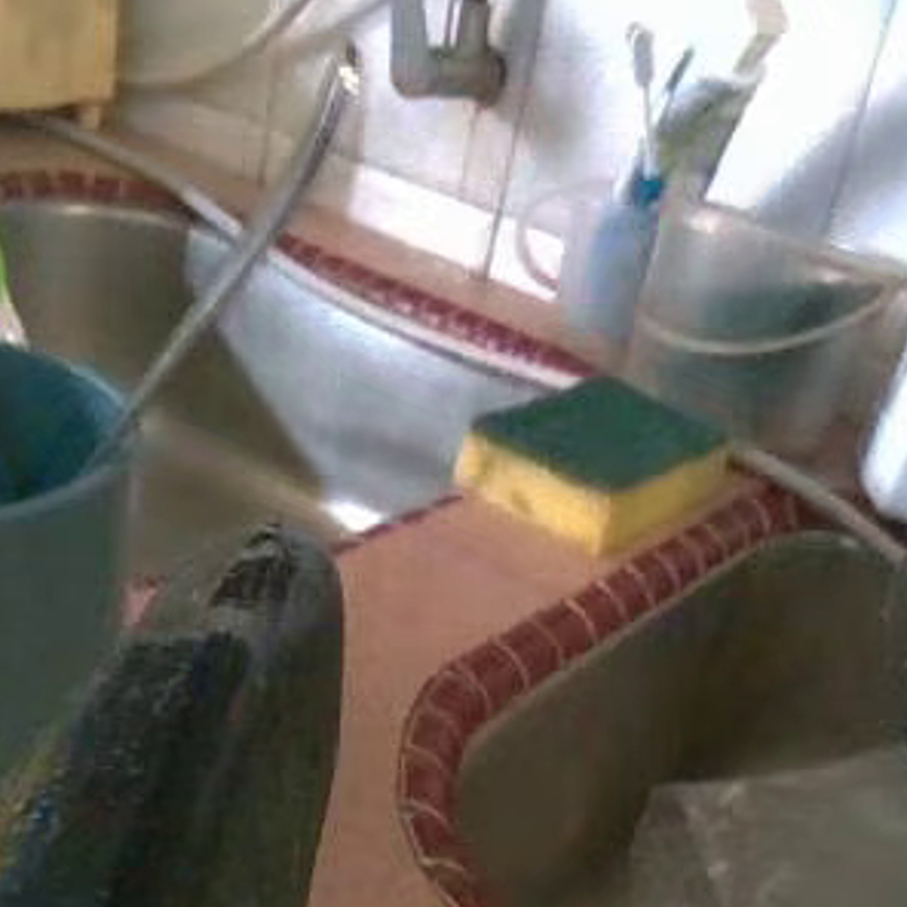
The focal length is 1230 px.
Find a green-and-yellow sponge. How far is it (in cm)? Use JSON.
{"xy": [592, 461], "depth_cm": 45.3}
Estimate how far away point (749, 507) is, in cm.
50.6
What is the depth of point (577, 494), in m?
0.440
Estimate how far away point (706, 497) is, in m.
0.491
